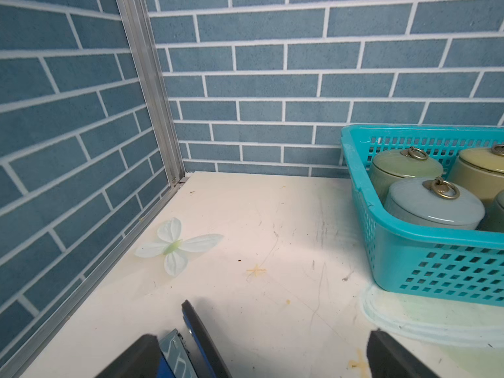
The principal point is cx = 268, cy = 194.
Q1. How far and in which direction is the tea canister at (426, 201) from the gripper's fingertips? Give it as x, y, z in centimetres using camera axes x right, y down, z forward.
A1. (15.5, -5.9, 11.3)

